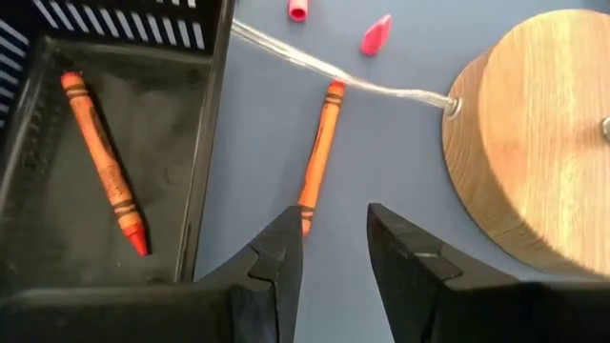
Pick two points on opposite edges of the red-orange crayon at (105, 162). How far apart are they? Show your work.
Actual size ~ 9.5 cm
Endpoints: (69, 72), (143, 255)
Size in the image = sqrt((143 - 69)**2 + (255 - 72)**2) = 197 px
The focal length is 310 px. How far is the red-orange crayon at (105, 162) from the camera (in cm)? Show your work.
Depth = focal length * actual size / size in the image = 310 * 9.5 / 197 = 14.9 cm
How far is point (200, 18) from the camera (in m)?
0.136
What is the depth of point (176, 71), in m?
0.160
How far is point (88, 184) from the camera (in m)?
0.143
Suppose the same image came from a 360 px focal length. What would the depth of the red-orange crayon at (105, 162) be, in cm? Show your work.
Depth = focal length * actual size / size in the image = 360 * 9.5 / 197 = 17.4 cm
